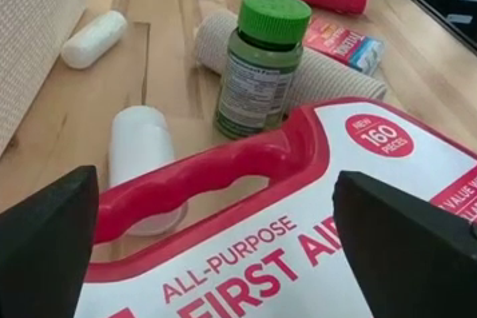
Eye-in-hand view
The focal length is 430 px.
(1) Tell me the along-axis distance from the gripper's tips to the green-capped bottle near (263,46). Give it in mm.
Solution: It's 220 mm.
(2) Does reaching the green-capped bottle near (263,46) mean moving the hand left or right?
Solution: Should be right.
